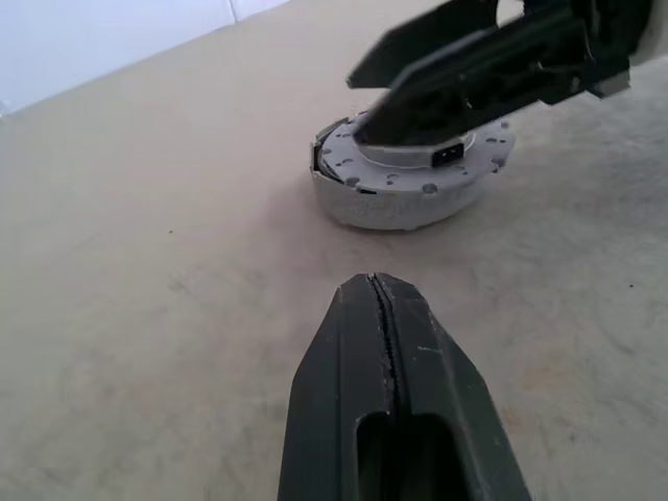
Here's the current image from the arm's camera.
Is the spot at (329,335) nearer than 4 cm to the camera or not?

nope

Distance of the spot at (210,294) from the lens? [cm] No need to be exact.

18 cm

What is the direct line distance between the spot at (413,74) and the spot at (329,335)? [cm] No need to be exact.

10 cm

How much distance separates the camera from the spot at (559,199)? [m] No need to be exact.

0.19 m

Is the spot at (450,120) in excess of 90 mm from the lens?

yep

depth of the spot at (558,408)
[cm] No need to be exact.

12 cm

